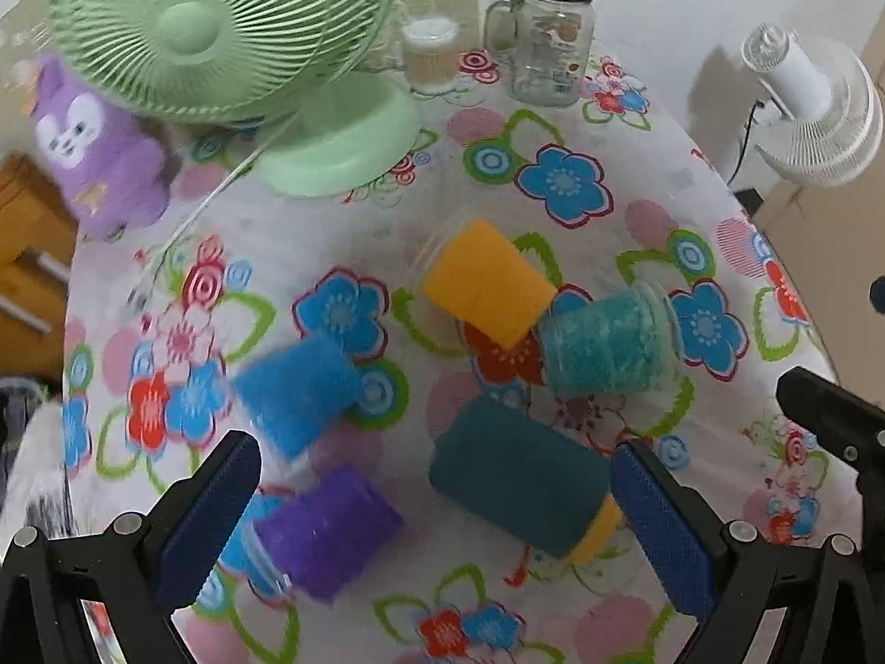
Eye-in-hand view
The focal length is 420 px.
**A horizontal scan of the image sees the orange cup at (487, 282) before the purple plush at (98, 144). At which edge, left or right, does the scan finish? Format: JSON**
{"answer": "left"}

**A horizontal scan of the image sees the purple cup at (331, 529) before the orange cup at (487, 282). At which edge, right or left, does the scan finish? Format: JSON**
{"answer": "right"}

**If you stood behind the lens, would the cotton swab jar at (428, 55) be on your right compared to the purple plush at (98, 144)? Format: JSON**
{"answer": "yes"}

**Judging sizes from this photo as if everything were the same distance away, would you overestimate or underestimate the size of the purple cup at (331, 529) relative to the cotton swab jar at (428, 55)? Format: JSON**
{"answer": "overestimate"}

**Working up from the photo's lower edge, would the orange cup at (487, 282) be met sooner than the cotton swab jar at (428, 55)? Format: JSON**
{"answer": "yes"}

